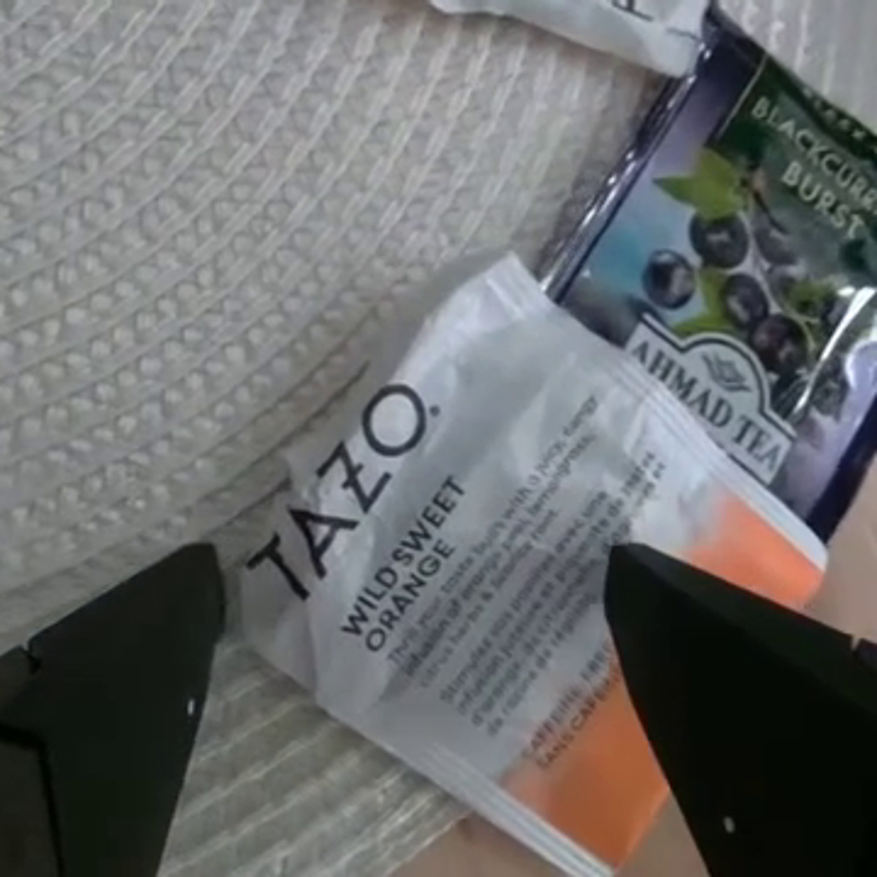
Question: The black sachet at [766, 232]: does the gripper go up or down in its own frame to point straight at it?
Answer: up

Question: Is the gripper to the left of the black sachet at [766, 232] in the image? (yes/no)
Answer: yes

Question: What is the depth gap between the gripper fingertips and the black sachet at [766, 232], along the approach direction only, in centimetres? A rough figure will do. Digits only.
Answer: 3

